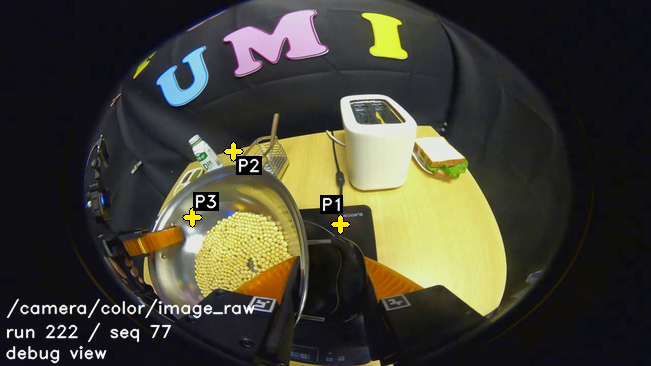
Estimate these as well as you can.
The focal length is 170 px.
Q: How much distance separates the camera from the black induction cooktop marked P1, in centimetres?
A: 25.3 centimeters
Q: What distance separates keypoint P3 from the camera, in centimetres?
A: 19.6 centimeters
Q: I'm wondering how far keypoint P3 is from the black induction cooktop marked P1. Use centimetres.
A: 24.9 centimeters
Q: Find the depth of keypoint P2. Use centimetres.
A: 60.7 centimeters
